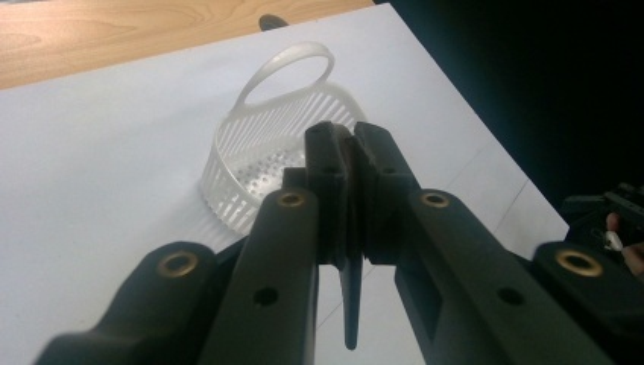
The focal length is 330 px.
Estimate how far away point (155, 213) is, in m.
0.265
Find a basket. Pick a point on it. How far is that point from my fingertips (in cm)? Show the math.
Where the fingertips would meet: at (336, 168), depth ≈ 10.8 cm
Basket: at (251, 160), depth ≈ 32.1 cm
Forward = object depth − fingertip depth = 32.1 − 10.8 = 21.3 cm
Right of the fingertips ≈ -7.3 cm
Down from the fingertips ≈ -1.7 cm
Distance = √(forward² + right² + down²) = √(21.3² + (-7.3)² + (-1.7)²) = 22.6 cm
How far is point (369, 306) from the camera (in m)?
0.321
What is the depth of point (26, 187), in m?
0.232
